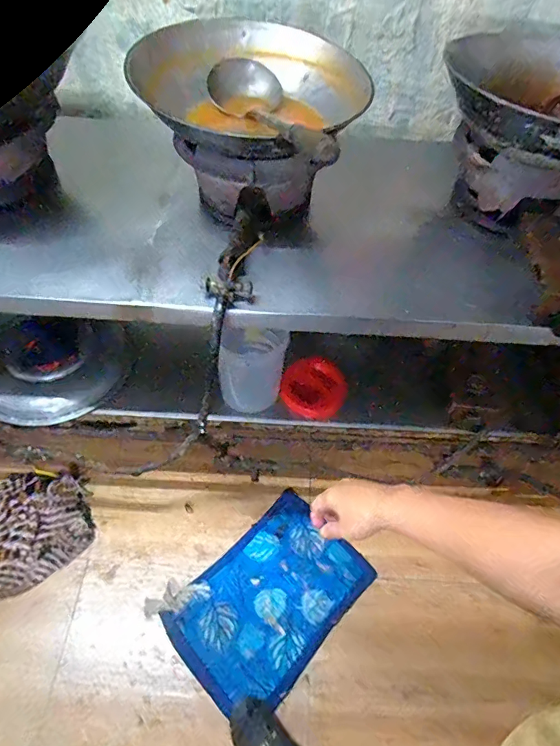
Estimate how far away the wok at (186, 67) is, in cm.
84.7
